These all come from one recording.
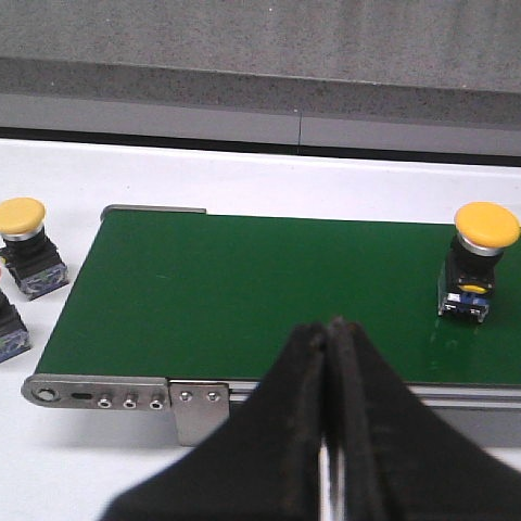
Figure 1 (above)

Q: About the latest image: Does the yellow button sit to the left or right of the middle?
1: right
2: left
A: 1
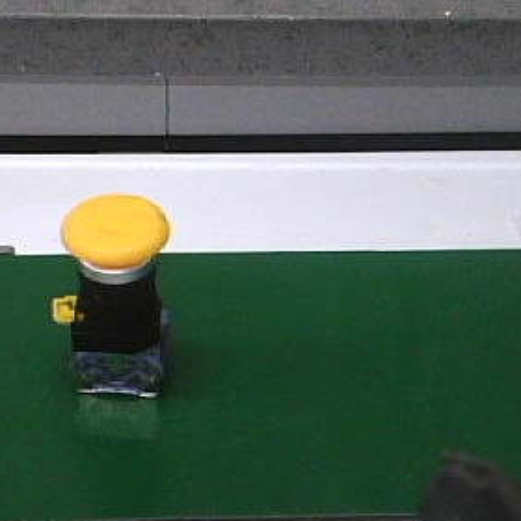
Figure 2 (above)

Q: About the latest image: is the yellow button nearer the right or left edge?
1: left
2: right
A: 1
